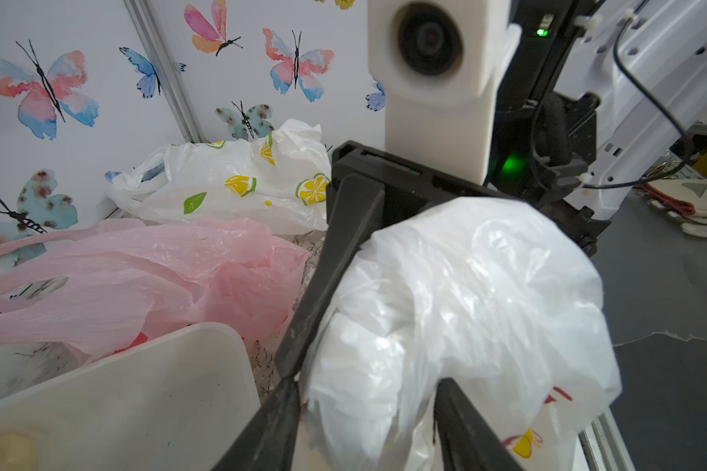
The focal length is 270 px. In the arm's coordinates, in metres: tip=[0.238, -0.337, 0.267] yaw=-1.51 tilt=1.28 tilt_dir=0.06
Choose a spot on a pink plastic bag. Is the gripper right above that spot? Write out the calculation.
Pink plastic bag: pixel (156, 279)
Where the gripper would land: (362, 387)
Gap right in the picture ~ -0.206 m
Gap up in the picture ~ 0.135 m
Picture right, in the arm's axes = (cos(yaw), sin(yaw)) = (cos(-1.51), sin(-1.51)) = (0.061, -0.998)
Picture up, in the arm's axes = (-sin(yaw), cos(yaw)) = (0.998, 0.061)
Move = gap right * picture right + gap up * picture up = -0.206 * (0.061, -0.998) + 0.135 * (0.998, 0.061) = (0.122, 0.214) m
Target = tip + move = (0.238, -0.337) + (0.122, 0.214) = (0.360, -0.123) m
Distance to move = sqrt(0.122**2 + 0.214**2) = 0.246 m
Lined up (within 0.02 m)? 0.246 >= 0.02, so no
